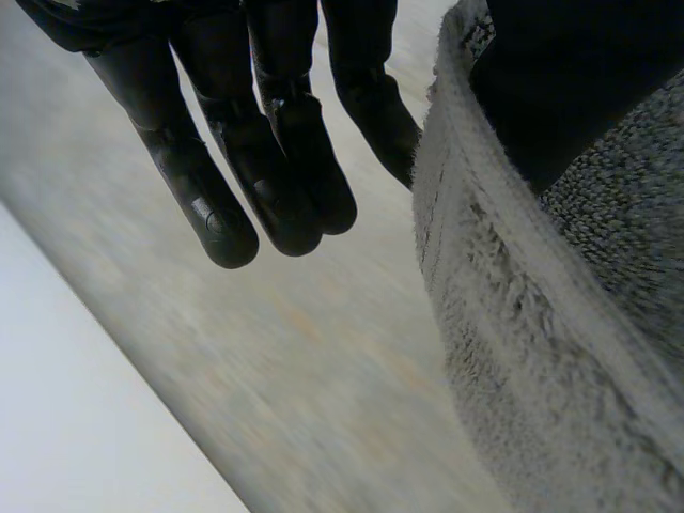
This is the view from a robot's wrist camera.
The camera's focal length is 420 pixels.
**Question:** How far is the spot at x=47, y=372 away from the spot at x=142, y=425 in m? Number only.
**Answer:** 0.154

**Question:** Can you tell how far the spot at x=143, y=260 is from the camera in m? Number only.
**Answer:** 0.665

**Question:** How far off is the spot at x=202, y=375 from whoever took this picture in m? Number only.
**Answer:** 0.595

